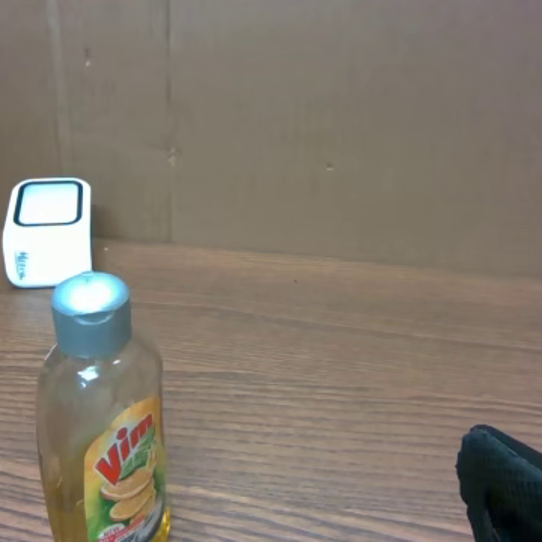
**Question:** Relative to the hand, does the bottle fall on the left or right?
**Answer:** left

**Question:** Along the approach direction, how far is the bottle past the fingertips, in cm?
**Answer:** 9 cm

